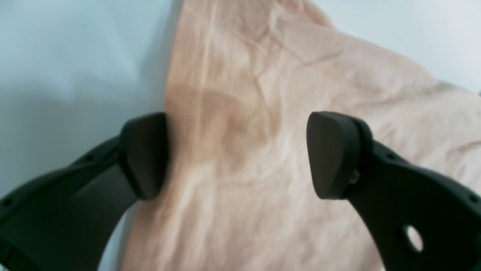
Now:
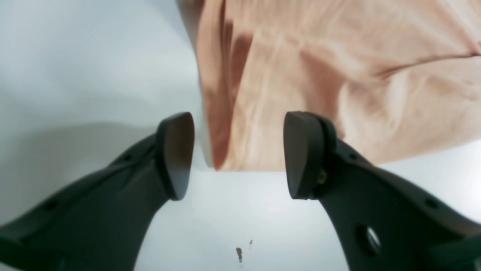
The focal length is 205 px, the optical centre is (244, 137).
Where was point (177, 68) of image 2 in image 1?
[293, 183]
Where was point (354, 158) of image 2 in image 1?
on the gripper
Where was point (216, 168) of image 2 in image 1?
out of view
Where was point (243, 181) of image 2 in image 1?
out of view
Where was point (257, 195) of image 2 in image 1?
out of view
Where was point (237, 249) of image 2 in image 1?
out of view
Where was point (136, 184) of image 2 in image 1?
on the gripper
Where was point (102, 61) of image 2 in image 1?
[232, 169]
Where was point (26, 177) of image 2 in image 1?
out of view
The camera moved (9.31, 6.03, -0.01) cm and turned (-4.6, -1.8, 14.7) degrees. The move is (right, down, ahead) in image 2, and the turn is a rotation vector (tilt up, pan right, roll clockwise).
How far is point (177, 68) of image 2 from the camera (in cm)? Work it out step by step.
Same point in image 1: (293, 183)
Lens distortion: small
Without the rotation = (293, 183) rotated by (4.6, 1.8, -14.7) degrees = (307, 152)
Disparity in x = 307 - 177 = 130 px
Pixels from centre = 307 - 244 = 63 px
Depth = (focal length * move right - pixels from centre * move ahead) / disparity = (205 * 9.31 - 63 * (-0.01)) / 130 = (1908.55 - (-0.63)) / 130 = 1909.18 / 130 = 14.7 cm
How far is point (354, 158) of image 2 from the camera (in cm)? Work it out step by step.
Same point in image 1: it moves with the camera, so can't triangulate
Depth: about 7.8 cm
